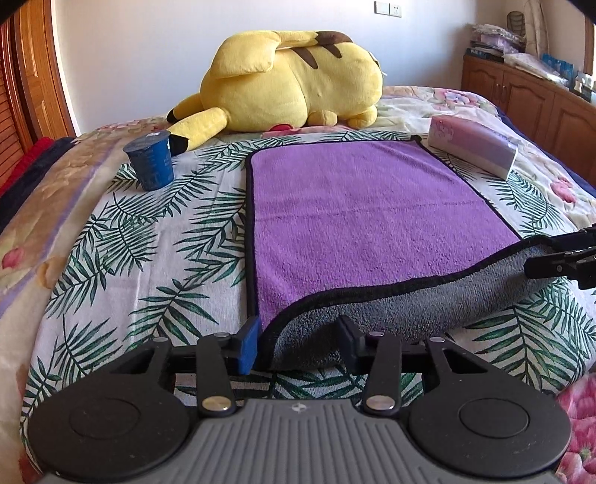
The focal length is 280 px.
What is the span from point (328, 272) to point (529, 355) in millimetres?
177

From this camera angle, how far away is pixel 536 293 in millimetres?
189

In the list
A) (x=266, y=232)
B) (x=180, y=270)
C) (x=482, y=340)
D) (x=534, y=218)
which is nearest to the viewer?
(x=482, y=340)

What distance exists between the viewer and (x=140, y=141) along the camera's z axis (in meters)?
0.304

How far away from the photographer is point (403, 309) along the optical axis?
161 millimetres

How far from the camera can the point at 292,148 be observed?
0.386 metres

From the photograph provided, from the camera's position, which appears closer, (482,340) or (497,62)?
(482,340)

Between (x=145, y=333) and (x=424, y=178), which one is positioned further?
(x=424, y=178)

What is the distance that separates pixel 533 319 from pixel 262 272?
0.234 meters

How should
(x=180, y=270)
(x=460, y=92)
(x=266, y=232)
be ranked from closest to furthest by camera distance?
(x=180, y=270) → (x=266, y=232) → (x=460, y=92)

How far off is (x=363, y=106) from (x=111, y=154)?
1.802 ft

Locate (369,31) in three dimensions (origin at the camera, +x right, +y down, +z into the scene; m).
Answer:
(0.388, -1.286, 1.145)

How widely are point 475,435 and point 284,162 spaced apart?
1.170 feet

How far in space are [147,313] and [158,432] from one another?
169 millimetres

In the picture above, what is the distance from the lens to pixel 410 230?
24.9 centimetres

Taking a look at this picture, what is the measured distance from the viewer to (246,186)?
0.309 meters

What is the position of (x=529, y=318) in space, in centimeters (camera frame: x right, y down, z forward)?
(19.3, 5.1, 17.0)

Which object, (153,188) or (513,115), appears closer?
(153,188)

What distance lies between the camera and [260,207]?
0.902ft

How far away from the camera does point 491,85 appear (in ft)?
3.675

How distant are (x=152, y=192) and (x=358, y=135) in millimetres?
342

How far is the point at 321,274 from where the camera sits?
212mm

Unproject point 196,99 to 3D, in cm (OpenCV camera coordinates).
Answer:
(-24.6, -37.4, 54.4)
